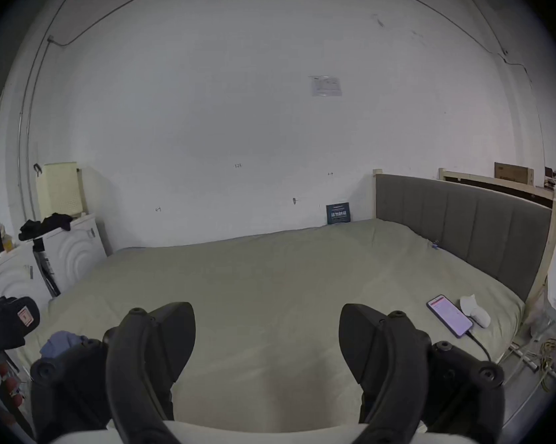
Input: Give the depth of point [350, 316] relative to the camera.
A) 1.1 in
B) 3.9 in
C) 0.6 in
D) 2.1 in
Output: B)
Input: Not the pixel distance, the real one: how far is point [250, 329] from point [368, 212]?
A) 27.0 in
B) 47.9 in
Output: B)
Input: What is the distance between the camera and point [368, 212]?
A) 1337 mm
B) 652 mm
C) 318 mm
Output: A)
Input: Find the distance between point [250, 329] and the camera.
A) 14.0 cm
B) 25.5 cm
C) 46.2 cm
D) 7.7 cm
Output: C)
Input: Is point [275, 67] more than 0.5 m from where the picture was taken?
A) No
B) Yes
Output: B)
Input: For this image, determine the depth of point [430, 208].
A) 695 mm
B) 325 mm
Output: A)
